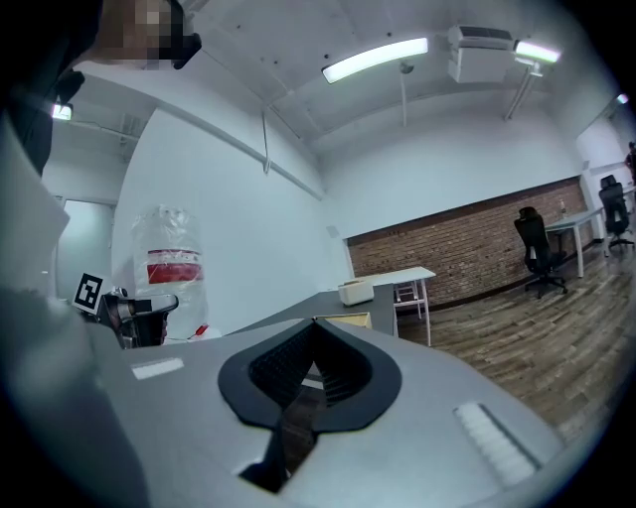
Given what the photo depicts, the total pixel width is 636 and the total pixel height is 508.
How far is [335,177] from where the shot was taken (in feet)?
8.049

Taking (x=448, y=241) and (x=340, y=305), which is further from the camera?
(x=448, y=241)

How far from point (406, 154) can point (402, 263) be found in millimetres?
1706

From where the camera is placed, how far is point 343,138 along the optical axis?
222.3 centimetres

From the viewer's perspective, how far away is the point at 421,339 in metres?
1.279

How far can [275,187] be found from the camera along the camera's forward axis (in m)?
1.391

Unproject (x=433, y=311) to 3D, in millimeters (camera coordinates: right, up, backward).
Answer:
(1694, -896, -1805)

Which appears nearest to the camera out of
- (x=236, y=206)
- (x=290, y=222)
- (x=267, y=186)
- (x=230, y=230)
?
(x=230, y=230)

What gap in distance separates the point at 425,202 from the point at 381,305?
1.859 metres

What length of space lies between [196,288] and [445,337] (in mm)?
2003

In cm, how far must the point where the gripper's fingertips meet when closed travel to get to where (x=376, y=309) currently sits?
73.7

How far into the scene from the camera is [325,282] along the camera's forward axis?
1.812 meters

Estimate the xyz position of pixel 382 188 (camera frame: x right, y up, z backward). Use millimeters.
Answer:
(970, 957, -2102)

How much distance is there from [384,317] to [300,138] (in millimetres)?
2610

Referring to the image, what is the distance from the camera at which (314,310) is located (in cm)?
95.3

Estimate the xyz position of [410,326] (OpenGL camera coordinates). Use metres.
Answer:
(1.184, -0.986, -1.629)

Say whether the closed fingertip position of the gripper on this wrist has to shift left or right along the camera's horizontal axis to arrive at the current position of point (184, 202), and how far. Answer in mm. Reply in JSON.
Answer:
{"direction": "left", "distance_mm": 698}

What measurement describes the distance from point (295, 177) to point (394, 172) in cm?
150.5

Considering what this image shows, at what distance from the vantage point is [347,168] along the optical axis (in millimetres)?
2355

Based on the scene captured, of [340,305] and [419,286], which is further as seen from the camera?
[419,286]

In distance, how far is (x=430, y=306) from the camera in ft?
6.010

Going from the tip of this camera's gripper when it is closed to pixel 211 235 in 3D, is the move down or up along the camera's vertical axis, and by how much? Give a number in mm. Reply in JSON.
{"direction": "up", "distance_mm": 135}

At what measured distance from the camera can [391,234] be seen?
2157mm

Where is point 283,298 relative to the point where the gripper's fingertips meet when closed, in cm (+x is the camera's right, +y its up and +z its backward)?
(-26.6, -32.2, -102.0)

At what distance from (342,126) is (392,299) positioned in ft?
8.274

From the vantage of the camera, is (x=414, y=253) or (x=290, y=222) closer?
(x=290, y=222)

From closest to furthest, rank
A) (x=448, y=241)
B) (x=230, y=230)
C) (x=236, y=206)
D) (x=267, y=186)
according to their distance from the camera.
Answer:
(x=230, y=230) < (x=236, y=206) < (x=267, y=186) < (x=448, y=241)
